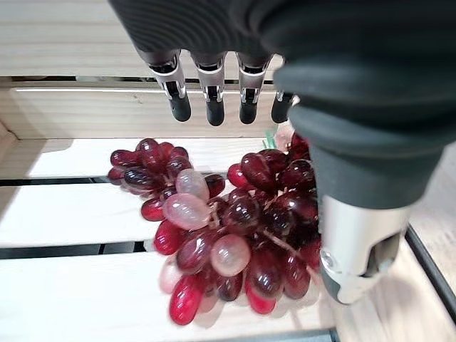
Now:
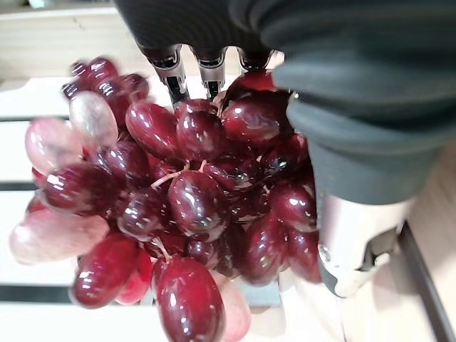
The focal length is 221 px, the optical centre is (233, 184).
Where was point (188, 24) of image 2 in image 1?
on the gripper
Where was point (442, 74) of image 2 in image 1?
on the gripper
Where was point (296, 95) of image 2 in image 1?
on the gripper
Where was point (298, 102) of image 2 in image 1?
on the gripper
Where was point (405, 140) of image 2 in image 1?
on the gripper
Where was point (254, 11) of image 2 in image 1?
on the gripper
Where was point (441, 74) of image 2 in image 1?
on the gripper
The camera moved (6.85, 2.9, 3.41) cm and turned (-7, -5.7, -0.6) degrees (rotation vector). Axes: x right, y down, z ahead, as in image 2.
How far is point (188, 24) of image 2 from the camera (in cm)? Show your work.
In image 1: it moves with the camera, so can't triangulate
Depth ≈ 6.8 cm
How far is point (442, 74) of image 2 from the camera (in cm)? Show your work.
In image 1: it moves with the camera, so can't triangulate
Depth ≈ 4.3 cm
